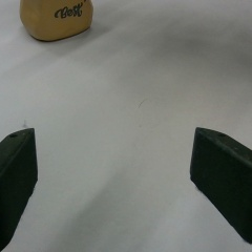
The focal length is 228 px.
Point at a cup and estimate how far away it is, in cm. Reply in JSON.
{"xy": [55, 20], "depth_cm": 23.7}
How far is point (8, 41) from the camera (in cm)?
25.9
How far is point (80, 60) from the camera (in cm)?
24.1
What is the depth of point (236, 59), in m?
0.254
